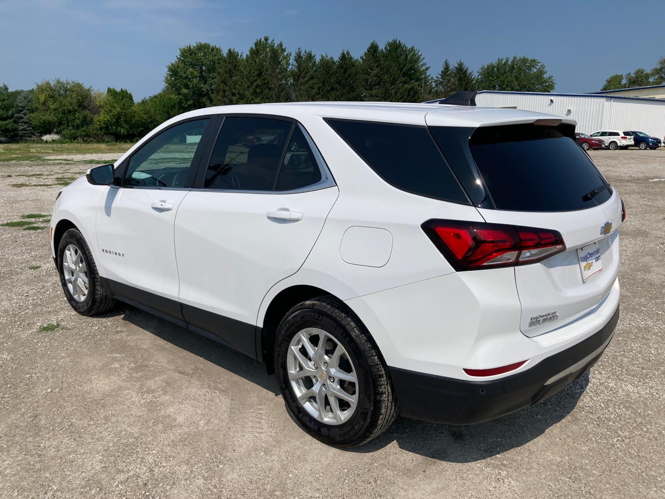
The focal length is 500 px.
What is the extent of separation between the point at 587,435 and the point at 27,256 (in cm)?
707

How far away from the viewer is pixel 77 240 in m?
4.43

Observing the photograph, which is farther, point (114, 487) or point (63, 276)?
point (63, 276)

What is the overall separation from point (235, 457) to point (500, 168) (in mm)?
2022

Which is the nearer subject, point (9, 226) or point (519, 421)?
point (519, 421)

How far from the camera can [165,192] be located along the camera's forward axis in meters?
3.55

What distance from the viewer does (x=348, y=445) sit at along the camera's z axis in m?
2.71

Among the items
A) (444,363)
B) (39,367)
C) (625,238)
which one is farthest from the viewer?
(625,238)

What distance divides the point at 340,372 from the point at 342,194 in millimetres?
933

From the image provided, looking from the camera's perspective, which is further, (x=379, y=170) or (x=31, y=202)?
(x=31, y=202)

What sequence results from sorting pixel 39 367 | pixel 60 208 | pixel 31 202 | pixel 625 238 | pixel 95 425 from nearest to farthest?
pixel 95 425, pixel 39 367, pixel 60 208, pixel 625 238, pixel 31 202

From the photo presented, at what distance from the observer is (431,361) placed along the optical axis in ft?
7.44

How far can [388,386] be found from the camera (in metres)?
2.46

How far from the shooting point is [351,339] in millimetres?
2475

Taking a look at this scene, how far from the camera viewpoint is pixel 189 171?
3469 mm

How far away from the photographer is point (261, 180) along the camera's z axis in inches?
119

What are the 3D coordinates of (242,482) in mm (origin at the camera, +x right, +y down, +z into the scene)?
(-452, 1172, 2523)

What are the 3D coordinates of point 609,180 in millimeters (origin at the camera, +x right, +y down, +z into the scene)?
(9478, -2368, 17125)

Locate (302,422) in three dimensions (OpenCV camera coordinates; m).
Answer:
(-0.17, 0.99, 2.86)

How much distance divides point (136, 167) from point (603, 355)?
3983 mm

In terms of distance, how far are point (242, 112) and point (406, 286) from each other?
1746 mm

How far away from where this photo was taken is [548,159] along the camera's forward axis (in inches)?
99.0

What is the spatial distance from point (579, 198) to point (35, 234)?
8676mm
